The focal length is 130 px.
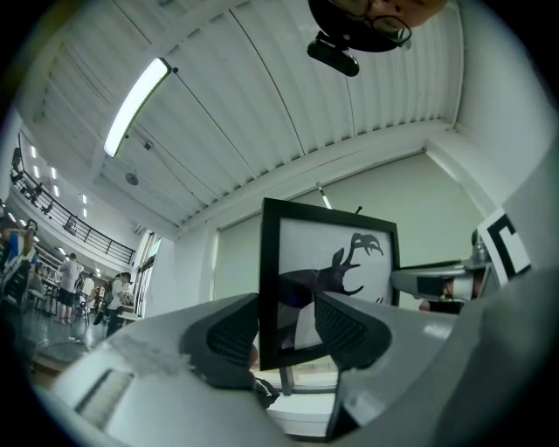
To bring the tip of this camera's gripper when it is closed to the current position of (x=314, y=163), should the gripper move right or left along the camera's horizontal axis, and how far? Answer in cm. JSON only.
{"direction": "right", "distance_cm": 36.1}

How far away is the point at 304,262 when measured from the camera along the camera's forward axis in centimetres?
11.9

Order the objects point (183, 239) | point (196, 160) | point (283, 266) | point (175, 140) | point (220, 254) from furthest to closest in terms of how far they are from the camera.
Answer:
point (183, 239) > point (220, 254) > point (196, 160) > point (175, 140) > point (283, 266)

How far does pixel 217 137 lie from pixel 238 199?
32.85 inches

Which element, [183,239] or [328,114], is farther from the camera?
[183,239]

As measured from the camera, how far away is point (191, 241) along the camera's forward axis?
197.1 centimetres

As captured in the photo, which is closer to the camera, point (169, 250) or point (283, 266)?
point (283, 266)

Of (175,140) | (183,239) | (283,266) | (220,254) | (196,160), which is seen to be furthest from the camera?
(183,239)

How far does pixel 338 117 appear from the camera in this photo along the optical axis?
1.19m

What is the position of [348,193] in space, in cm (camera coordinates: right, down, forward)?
(73.6, -36.6, 140.2)

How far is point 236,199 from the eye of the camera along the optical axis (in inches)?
69.72

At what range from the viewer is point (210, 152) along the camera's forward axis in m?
1.32

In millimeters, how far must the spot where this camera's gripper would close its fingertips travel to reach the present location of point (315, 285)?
21

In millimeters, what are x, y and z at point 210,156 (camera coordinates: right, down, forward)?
(-888, -829, 1366)

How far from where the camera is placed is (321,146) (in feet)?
4.89

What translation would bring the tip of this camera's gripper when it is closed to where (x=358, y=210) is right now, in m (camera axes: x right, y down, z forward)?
(0.420, -0.137, 0.595)

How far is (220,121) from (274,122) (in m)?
0.57

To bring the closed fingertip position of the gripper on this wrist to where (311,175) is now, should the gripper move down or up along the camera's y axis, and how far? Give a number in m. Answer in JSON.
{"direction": "up", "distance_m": 0.665}

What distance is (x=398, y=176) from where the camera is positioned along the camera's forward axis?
1214 mm

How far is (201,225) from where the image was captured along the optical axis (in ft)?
6.74

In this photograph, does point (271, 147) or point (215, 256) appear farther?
point (215, 256)

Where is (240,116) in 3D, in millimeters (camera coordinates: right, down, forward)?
(-446, -1106, 1079)

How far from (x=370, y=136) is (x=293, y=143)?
3.249 feet

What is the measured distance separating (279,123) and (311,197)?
3.054 feet

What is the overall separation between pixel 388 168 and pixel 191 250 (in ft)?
10.04

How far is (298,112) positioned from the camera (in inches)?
44.26

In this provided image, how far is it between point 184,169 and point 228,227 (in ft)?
3.44
